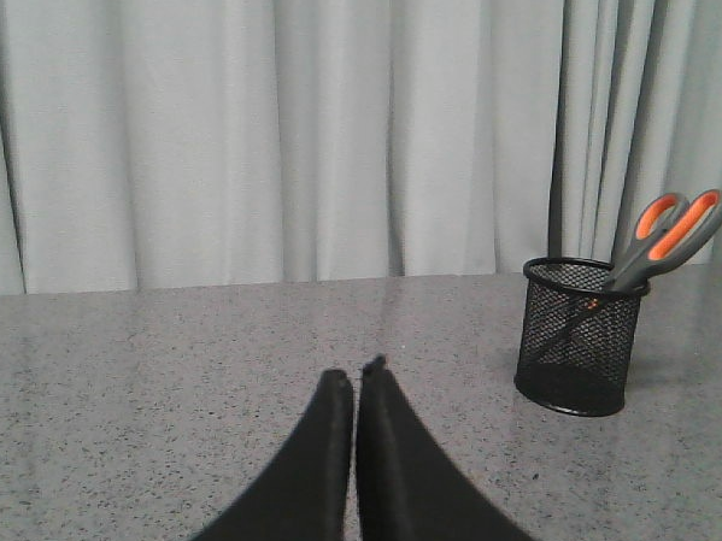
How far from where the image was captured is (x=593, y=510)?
0.343 metres

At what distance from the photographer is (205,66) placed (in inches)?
22.94

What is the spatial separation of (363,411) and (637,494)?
324 mm

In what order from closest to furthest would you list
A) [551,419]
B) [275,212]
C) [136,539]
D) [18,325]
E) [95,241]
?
1. [136,539]
2. [551,419]
3. [18,325]
4. [95,241]
5. [275,212]

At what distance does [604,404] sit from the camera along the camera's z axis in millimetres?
439

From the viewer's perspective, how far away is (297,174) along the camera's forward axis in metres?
0.664

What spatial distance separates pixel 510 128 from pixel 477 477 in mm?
503

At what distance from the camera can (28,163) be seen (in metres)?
0.544

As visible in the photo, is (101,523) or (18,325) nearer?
(101,523)

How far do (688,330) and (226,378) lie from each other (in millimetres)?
467

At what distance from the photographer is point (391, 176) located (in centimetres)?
71.8

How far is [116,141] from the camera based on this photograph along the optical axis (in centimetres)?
57.7

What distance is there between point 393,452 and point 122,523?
276 millimetres

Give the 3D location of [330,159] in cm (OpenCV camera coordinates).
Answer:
(-3.3, -12.2, 64.7)

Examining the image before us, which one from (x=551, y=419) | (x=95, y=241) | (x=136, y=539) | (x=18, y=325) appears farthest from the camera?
(x=95, y=241)

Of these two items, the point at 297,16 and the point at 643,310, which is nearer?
the point at 297,16

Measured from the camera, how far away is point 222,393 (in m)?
0.437

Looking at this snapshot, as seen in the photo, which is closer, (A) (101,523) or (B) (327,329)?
(A) (101,523)

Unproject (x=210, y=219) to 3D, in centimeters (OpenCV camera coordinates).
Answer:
(-16.0, -5.4, 62.9)

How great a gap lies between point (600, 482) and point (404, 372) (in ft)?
0.549

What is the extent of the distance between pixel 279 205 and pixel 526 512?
41.5cm

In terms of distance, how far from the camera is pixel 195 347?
0.503 m

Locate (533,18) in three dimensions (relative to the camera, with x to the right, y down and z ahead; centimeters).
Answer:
(20.7, -30.2, 70.6)
